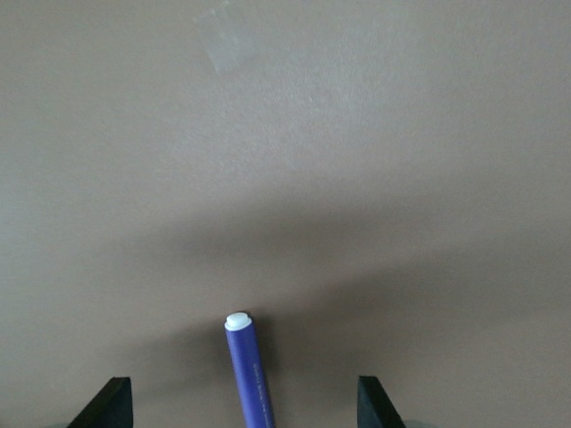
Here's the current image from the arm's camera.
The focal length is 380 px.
Compute the up-down displacement of the pen from the gripper's pointing axis in the gripper frame. Use centimeters. Format: JSON Count down as positive.

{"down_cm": 2.6}

please estimate depth for the pen
Use centimeters. Format: JSON

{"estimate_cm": 21.0}

Relative to the gripper, how far over to the left or right is the pen? Use centimeters. Format: JSON Positive means left.

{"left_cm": -0.2}

